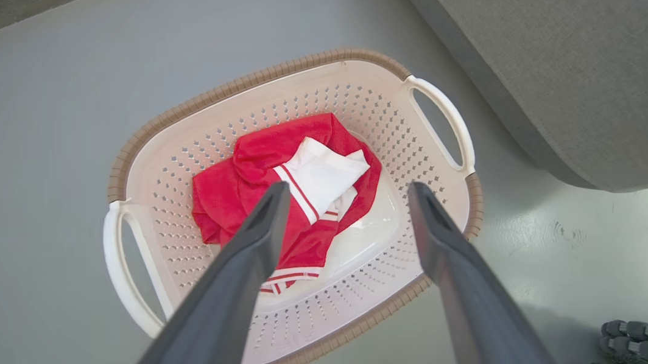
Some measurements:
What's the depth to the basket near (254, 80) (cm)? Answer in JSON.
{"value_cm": 27.1}
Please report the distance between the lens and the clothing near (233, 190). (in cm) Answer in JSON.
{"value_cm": 32.8}
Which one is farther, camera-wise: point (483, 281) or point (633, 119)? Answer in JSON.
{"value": "point (633, 119)"}
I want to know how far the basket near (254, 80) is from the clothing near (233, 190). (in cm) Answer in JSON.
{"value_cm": 12.2}
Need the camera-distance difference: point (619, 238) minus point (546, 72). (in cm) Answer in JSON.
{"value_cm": 15.2}
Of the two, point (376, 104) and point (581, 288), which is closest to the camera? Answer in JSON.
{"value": "point (376, 104)"}
